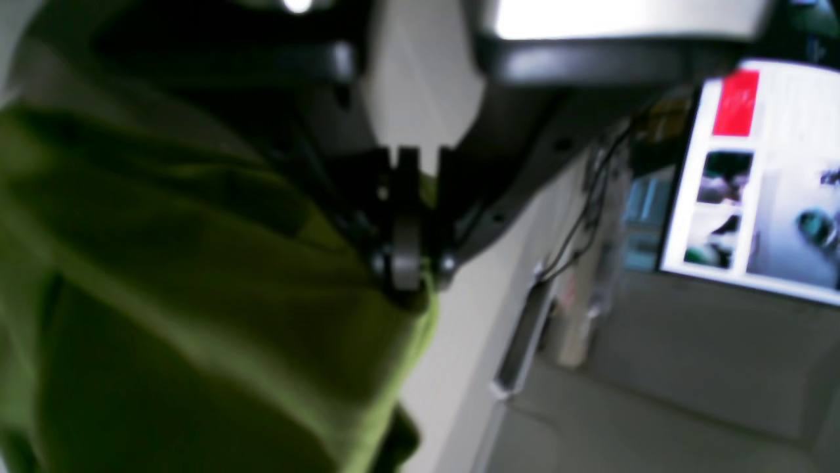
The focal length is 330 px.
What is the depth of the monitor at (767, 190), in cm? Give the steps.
Physical size ≈ 39.3 cm
Endpoints: (748, 287), (793, 63)
Size in the image = √((793 - 748)² + (287 - 63)²) = 228 px
Depth = focal length × physical size / size in the image = 330 × 39.3 / 228 = 56.9 cm
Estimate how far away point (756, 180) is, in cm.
58.4
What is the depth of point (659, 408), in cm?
54.8
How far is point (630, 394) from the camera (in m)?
0.572
